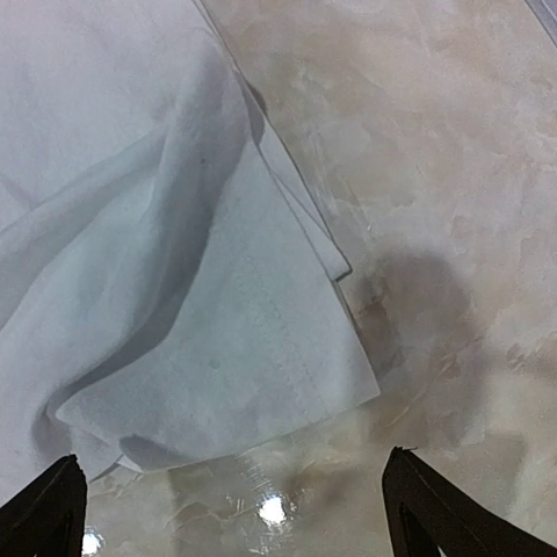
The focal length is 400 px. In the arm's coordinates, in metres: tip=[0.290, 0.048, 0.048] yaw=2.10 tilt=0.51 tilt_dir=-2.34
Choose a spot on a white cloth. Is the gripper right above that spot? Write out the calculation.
White cloth: pixel (101, 261)
Where the gripper would land: (251, 434)
Gap right in the image ≈ -0.052 m
Gap up in the image ≈ 0.062 m
Image right, in the arm's axes = (cos(yaw), sin(yaw)) = (cos(2.10), sin(2.10)) = (-0.505, 0.863)
Image up, in the arm's axes = (-sin(yaw), cos(yaw)) = (-0.863, -0.505)
Move = gap right × image right + gap up × image up = -0.052 × (-0.505, 0.863) + 0.062 × (-0.863, -0.505) = (-0.027, -0.076) m
Goal = tip + move = (0.290, 0.048) + (-0.027, -0.076) = (0.263, -0.028) m
Distance to move = √((-0.027)² + (-0.076)²) = 0.081 m
Lined up (within 0.02 m)? 0.081 ≥ 0.02, so no
